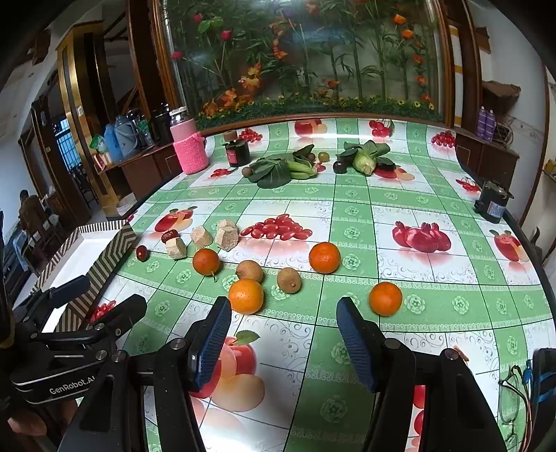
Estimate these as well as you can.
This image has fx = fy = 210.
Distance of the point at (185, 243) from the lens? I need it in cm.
Approx. 29.8 centimeters
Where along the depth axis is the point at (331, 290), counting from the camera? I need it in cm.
Approx. 20.6 centimeters
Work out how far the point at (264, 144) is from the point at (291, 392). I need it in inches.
Approx. 23.7 inches
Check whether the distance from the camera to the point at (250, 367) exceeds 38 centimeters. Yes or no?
No
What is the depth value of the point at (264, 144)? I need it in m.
Approx. 0.574 meters
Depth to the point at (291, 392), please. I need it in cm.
Approx. 13.8 centimeters
